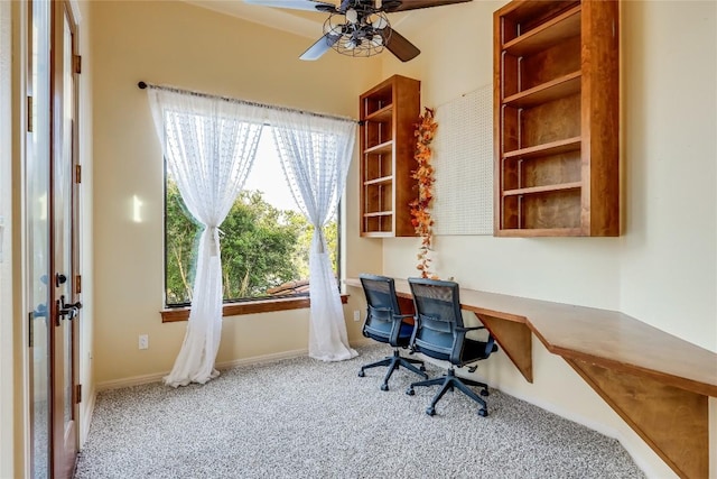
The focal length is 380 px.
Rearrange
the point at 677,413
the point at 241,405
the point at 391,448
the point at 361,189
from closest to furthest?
the point at 677,413 < the point at 391,448 < the point at 241,405 < the point at 361,189

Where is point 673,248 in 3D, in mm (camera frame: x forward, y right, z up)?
(1760, 1448, -41)

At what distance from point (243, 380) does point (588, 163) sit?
9.70ft

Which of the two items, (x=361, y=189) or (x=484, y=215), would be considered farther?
(x=361, y=189)

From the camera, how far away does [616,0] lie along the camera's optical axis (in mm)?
2139

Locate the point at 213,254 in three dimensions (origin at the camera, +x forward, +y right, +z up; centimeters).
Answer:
(332, -126, -13)

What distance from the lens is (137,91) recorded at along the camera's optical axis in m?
3.17

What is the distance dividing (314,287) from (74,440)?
2.17m

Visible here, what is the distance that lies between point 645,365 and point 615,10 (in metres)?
1.93

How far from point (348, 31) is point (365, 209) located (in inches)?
81.8

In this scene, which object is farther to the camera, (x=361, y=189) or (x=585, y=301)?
(x=361, y=189)

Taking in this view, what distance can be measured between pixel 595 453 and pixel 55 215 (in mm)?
2919

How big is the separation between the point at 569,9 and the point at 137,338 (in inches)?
152

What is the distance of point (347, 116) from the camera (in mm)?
4160

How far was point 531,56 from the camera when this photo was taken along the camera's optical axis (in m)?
2.70

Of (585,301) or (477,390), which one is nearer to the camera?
(585,301)

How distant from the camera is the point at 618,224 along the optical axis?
214 centimetres

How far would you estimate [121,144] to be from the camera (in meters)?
3.10

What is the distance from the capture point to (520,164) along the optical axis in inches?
108

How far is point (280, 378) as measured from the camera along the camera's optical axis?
3.29 m

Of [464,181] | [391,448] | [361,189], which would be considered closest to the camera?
[391,448]

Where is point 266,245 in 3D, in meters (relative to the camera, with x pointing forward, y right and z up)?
(3.82, -0.92, -0.06)

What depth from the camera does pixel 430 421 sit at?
2531mm
